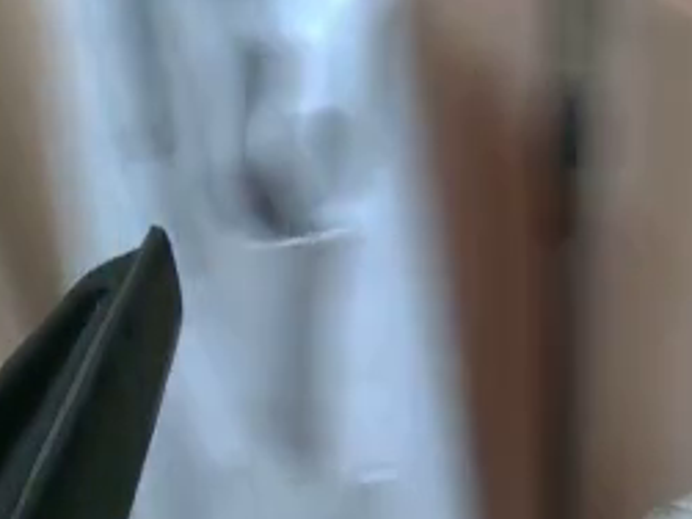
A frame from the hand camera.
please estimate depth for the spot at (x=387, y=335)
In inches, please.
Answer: I'd estimate 15.8 inches.
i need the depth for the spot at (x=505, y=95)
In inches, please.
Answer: The spot at (x=505, y=95) sits about 26.4 inches away.
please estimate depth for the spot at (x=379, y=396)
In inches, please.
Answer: Close to 16.2 inches.
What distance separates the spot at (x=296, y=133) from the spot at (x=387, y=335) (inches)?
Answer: I get 4.2 inches.
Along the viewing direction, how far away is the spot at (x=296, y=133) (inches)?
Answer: I'd estimate 13.5 inches.
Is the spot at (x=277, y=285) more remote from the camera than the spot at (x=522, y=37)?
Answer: no
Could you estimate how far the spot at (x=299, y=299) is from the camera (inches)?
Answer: Close to 15.1 inches.
